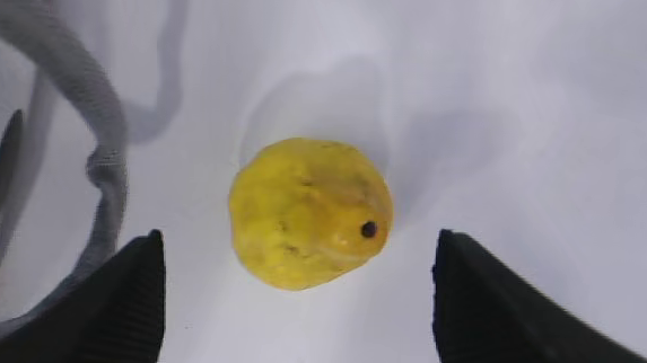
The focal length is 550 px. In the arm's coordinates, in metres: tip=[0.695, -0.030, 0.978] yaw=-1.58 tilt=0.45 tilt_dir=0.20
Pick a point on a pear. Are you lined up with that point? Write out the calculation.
Pear: pixel (312, 213)
Spot straight below the gripper: (319, 219)
Offset right in the picture ≈ -0.003 m
Offset up in the picture ≈ 0.002 m
Picture right, in the arm's axes = (cos(yaw), sin(yaw)) = (cos(-1.58), sin(-1.58)) = (-0.009, -1.000)
Picture up, in the arm's axes = (-sin(yaw), cos(yaw)) = (1.000, -0.009)
Move = offset right * picture right + offset up * picture up = -0.003 * (-0.009, -1.000) + 0.002 * (1.000, -0.009) = (0.002, 0.003) m
New position = tip + move = (0.695, -0.030) + (0.002, 0.003) = (0.697, -0.027) m
Distance to move = sqrt(0.002^2 + 0.003^2) = 0.004 m
Lined up (within 0.02 m)? 0.004 < 0.02, so yes
